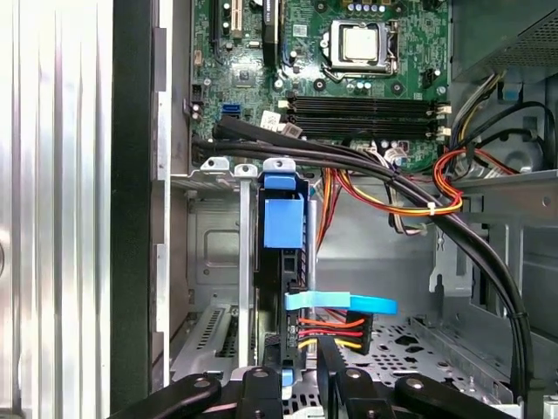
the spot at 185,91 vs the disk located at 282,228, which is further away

Of the spot at 185,91 and the disk located at 282,228, the one sitting further away is the spot at 185,91.

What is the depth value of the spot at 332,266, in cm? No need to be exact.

Looking through the camera, the spot at 332,266 is about 34 centimeters away.

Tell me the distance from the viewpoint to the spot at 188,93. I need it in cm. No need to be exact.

The spot at 188,93 sits 32 centimeters from the camera.

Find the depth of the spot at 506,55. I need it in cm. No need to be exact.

From the lens, the spot at 506,55 is about 28 centimeters away.

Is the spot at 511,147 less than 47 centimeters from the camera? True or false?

True

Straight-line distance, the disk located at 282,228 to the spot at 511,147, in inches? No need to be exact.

The distance of the disk located at 282,228 from the spot at 511,147 is about 11 inches.

